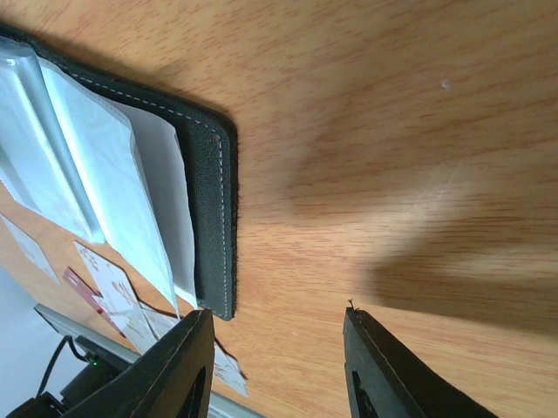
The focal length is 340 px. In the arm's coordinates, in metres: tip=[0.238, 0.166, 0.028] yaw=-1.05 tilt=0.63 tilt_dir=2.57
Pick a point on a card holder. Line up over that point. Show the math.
Card holder: at (206, 134)
Going straight down, the gripper lands at: (313, 278)
Offset right in the image: about -0.033 m
Offset up in the image: about 0.043 m
Image right, in the arm's axes = (cos(yaw), sin(yaw)) = (cos(-1.05), sin(-1.05)) = (0.498, -0.867)
Image up, in the arm's axes = (-sin(yaw), cos(yaw)) = (0.867, 0.498)
Move = offset right * image right + offset up * image up = -0.033 * (0.498, -0.867) + 0.043 * (0.867, 0.498) = (0.021, 0.050) m
Goal = tip + move = (0.238, 0.166) + (0.021, 0.050) = (0.259, 0.216) m
Distance to move = sqrt(0.021^2 + 0.050^2) = 0.054 m
Already lined up (within 0.02 m)? 0.054 >= 0.02, so no
